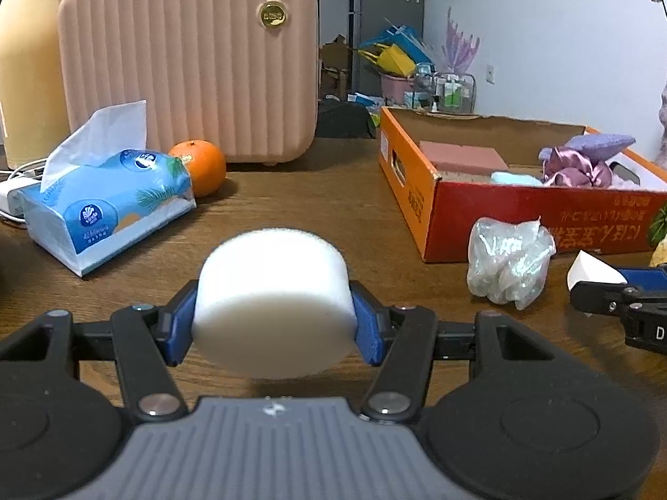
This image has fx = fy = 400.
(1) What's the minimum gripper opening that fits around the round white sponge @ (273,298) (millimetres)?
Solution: 51 millimetres
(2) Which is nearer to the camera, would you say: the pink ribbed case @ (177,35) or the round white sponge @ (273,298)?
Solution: The round white sponge
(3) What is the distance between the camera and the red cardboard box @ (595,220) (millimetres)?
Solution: 259 millimetres
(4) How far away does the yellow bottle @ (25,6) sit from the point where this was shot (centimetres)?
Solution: 39.8 centimetres
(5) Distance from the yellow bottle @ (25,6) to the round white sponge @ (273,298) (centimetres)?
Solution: 51.6 centimetres
